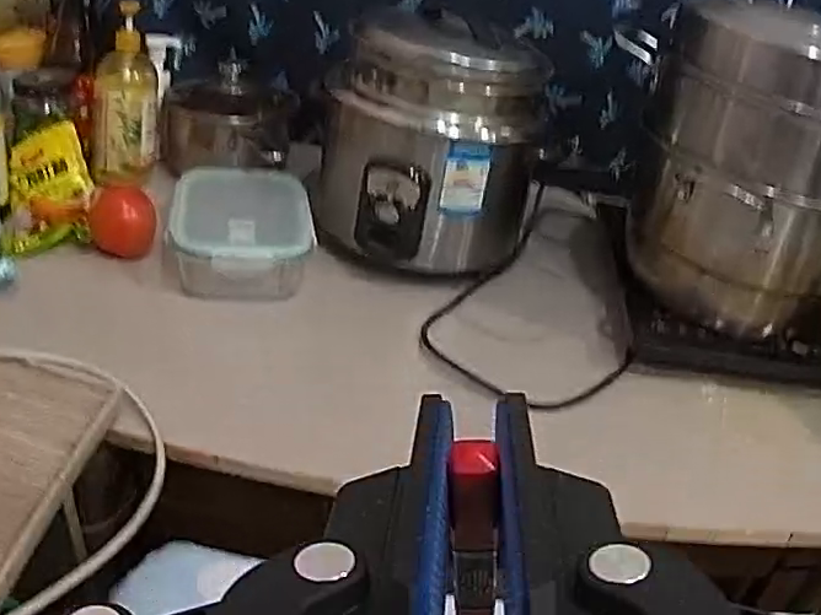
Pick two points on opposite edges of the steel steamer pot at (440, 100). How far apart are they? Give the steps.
Real size: about 22.9 cm
Edges: (325, 131), (538, 153)
Apparent size = sqrt((538 - 325)^2 + (153 - 131)^2) = 214 px
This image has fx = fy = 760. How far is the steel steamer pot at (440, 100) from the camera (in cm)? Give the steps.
Depth = focal length * real size / apparent size = 760 * 22.9 / 214 = 81.3 cm
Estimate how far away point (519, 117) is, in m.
0.79
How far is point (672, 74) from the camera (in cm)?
73.4
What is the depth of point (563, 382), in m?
0.71
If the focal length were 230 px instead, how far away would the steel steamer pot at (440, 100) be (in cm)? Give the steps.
Depth = focal length * real size / apparent size = 230 * 22.9 / 214 = 24.6 cm
